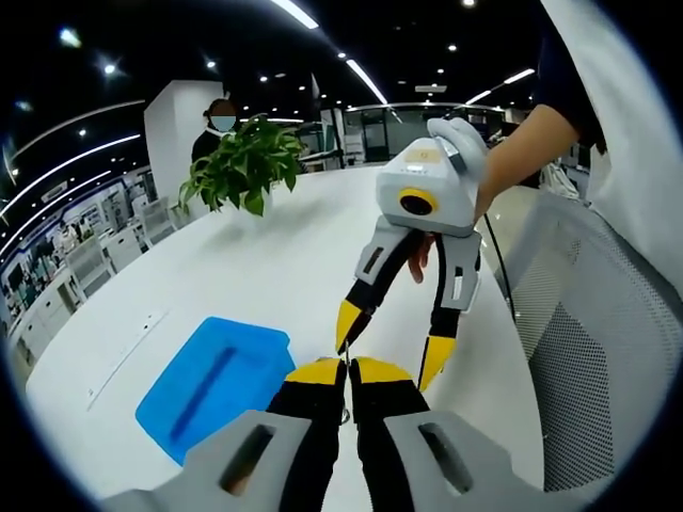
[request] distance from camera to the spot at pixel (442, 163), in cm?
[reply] 12.4
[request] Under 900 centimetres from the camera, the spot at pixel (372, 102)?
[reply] Yes
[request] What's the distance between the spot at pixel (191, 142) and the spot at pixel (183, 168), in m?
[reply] 0.413
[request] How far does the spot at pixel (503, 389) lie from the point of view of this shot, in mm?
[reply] 154
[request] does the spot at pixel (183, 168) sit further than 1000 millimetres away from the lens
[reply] Yes
